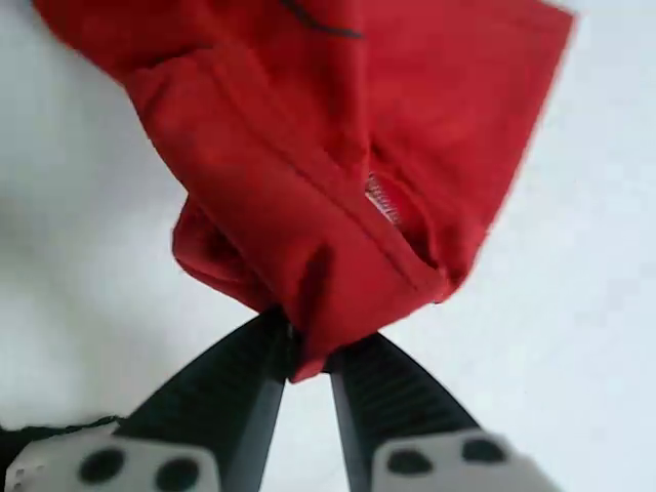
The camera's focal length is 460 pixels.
the camera and the spot at 575,57 less than 31 cm apart? True or false? -> true
Tell me how far into the scene the spot at 592,344 sits, measured from the camera. Report lengths in centimetres. -> 25.5 cm
Now find how far the spot at 173,277 is from the spot at 575,57. Report lengths in centimetres. -> 21.4 cm
What depth does the camera see the spot at 505,249 at (centimetres)? -> 23.5 cm
Is the spot at 92,393 in excess of 50 cm from the lens? True or false? -> false
Work out how far the spot at 615,160 is from the camera's viewpoint. Report lengths in centimetres. -> 22.8 cm
how about the spot at 120,223, is it farther than 9 cm from the camera
True or false? -> true
Compute the depth of the spot at 173,277 in camera coordinates. Report lengths in centimetres. -> 22.6 cm
